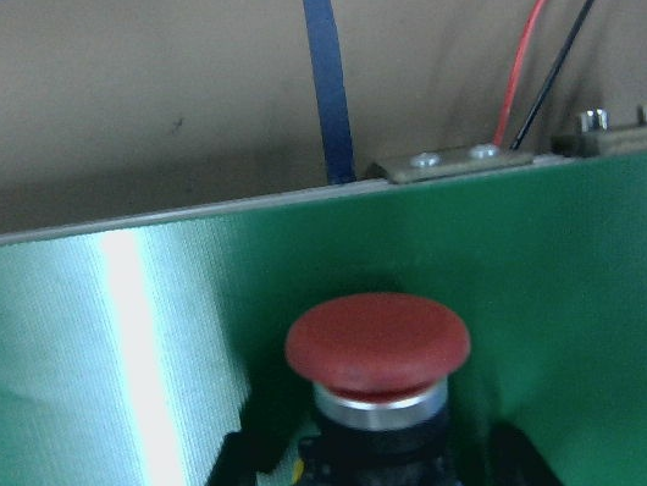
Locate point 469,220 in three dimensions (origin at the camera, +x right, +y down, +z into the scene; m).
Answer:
(0.035, -0.005, 0.135)

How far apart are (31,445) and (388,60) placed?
16.2 centimetres

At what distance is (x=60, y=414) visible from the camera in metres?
0.15

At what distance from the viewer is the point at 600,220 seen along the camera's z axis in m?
0.13

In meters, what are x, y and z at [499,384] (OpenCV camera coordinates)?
(0.045, 0.036, 0.143)

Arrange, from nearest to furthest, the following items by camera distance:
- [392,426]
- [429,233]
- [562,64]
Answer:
[392,426], [429,233], [562,64]

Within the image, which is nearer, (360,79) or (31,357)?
(31,357)

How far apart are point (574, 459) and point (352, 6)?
0.16 metres

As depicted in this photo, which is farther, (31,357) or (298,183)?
(298,183)

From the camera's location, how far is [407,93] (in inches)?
7.76

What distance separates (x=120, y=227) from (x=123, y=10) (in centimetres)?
9.8

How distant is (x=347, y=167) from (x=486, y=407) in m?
0.10

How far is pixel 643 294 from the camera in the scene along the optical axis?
0.14 metres

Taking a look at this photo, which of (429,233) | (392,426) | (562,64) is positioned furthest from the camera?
(562,64)

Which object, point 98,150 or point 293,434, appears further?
point 98,150

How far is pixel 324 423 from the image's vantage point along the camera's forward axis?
0.12m

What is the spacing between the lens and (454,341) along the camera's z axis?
0.380 feet

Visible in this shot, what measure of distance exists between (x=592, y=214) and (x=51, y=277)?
134 millimetres

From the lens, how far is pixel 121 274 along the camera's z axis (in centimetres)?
14.3

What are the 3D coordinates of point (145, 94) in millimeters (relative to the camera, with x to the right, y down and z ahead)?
(-63, -53, 204)

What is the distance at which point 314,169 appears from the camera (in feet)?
0.67

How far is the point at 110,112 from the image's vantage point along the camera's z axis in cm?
20.6

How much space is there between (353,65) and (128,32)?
8.0cm
